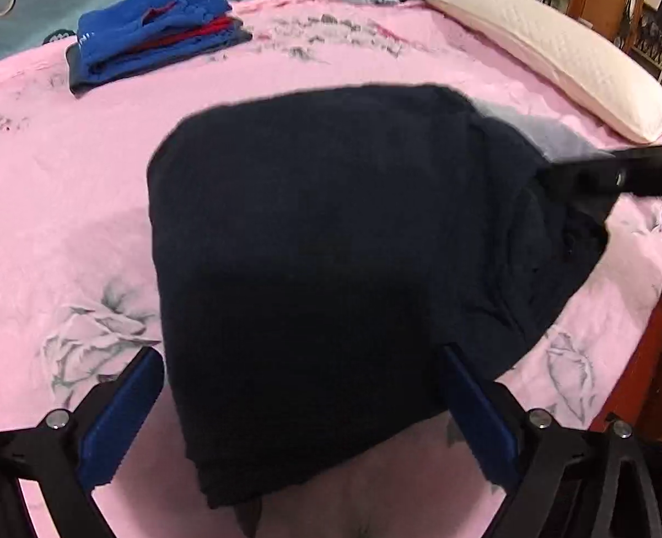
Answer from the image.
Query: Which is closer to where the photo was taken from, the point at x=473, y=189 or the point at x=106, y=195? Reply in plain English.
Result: It looks like the point at x=473, y=189 is nearer.
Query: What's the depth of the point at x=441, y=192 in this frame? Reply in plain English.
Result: Close to 0.138 metres.
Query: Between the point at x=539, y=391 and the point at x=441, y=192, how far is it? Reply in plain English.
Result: Straight line: 0.111 metres.
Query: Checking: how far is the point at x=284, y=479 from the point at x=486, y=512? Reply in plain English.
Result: It comes to 0.088 metres.
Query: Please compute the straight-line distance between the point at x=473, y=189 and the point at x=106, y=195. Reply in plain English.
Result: The distance is about 0.233 metres.
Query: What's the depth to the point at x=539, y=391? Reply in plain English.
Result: Its depth is about 0.140 metres.
